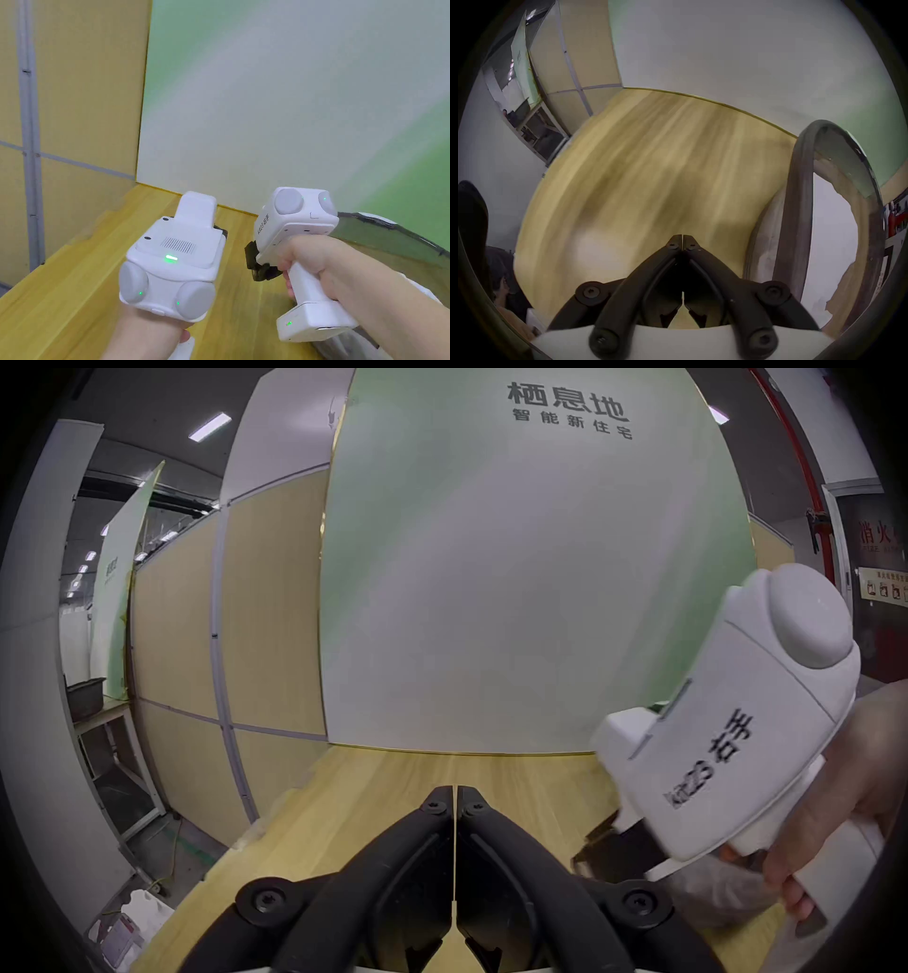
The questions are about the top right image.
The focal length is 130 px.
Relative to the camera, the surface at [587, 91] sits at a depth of 480mm.
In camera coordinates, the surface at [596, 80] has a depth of 403mm.
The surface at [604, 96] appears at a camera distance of 480mm.
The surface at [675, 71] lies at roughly 294mm from the camera.
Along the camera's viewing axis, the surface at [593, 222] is 196mm out.
